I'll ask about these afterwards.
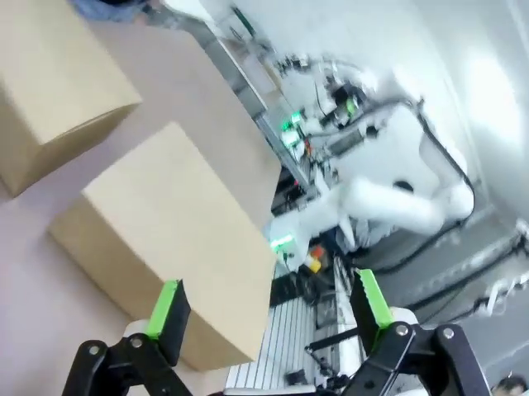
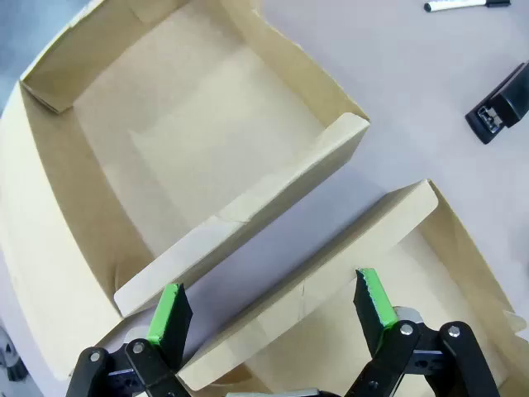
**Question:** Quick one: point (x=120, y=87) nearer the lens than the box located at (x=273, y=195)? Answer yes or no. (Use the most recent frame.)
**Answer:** no

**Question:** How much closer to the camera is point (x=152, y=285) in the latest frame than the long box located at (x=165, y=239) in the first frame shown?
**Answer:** 110mm

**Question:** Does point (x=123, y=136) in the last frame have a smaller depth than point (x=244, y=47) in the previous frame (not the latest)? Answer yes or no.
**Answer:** yes

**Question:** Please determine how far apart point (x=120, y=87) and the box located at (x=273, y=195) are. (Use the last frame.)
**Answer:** about 221mm

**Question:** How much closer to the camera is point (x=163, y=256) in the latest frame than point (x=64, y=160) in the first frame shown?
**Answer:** 111mm

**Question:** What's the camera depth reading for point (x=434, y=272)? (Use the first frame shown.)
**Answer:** about 2855mm

